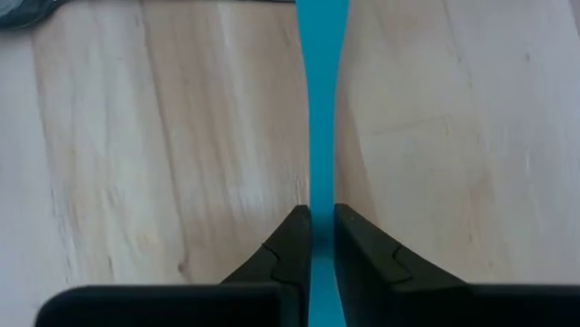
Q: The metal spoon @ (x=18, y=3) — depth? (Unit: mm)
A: 133 millimetres.
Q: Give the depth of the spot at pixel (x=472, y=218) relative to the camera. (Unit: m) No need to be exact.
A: 0.12 metres.
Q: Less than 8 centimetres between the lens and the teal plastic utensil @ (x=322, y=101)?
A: Nope.
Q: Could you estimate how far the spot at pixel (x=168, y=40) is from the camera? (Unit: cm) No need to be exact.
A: 14 centimetres.
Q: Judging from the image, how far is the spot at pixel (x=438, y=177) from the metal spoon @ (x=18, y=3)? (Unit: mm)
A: 183 millimetres.
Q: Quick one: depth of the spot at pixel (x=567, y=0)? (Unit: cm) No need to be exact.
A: 12 centimetres.
